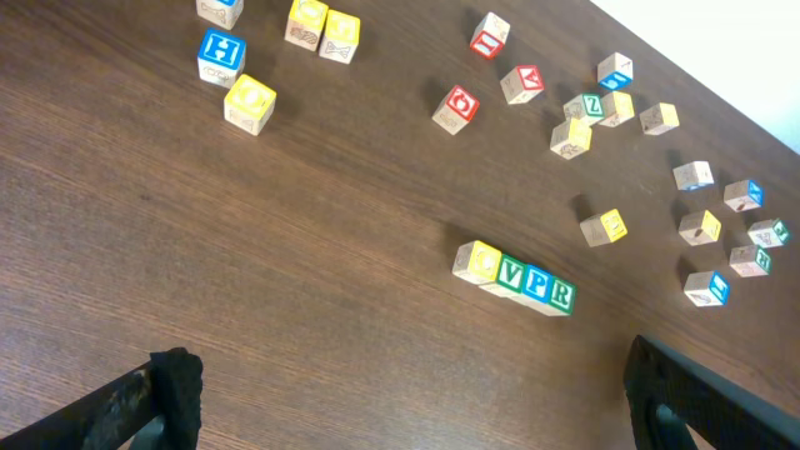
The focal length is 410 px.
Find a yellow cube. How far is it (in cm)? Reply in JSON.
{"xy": [251, 98], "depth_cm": 32.0}
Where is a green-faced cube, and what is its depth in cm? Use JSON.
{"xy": [584, 106], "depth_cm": 48.0}
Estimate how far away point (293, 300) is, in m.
0.323
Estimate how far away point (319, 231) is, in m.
0.345
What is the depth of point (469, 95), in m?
0.413
